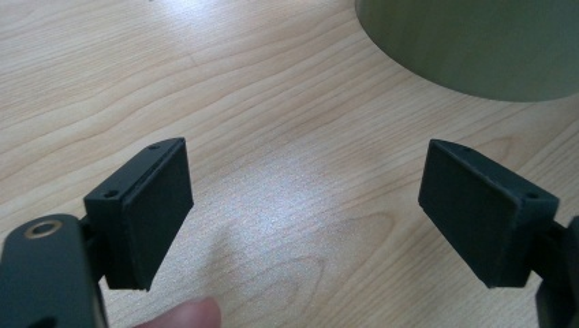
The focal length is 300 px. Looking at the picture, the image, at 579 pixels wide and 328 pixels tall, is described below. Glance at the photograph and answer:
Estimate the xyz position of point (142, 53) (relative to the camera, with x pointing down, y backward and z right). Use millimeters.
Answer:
(-66, -178, -88)

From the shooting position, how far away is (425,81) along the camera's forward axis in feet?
0.554

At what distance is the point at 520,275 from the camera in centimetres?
7.1

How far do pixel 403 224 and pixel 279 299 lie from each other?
61mm

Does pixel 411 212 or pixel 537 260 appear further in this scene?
pixel 411 212

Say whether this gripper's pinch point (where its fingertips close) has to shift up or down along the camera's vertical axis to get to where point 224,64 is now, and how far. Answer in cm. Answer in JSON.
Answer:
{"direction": "up", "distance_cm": 5.3}

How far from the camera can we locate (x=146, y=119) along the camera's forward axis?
6.02 inches

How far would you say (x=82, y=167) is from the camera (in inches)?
5.46

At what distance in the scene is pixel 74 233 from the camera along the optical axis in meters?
0.062

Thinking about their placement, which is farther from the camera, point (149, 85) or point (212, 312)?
point (149, 85)

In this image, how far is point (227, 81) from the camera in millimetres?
167

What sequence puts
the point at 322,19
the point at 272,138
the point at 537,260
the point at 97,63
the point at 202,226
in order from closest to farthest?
the point at 537,260 → the point at 202,226 → the point at 272,138 → the point at 97,63 → the point at 322,19

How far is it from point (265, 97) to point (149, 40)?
8.8 centimetres

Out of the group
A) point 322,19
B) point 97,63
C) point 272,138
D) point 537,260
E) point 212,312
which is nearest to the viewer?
point 537,260

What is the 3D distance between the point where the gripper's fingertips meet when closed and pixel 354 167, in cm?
4.2

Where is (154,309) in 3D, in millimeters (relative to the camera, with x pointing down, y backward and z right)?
(54, -110, -50)

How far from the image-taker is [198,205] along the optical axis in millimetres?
130

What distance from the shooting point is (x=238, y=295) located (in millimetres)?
113

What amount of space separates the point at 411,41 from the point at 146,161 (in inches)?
5.85

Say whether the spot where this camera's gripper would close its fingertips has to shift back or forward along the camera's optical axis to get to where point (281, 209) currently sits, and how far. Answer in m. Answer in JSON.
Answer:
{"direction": "forward", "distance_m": 0.022}

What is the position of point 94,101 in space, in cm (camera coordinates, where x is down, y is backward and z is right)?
(-3.4, -15.9, -10.5)

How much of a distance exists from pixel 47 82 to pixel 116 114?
0.166 ft

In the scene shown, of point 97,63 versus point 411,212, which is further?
point 97,63

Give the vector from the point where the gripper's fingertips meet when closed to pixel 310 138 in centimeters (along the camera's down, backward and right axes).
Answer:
(-0.8, -4.1, 0.6)

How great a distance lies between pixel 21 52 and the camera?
0.581 ft

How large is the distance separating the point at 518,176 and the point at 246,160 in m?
0.104

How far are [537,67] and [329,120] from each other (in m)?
0.102
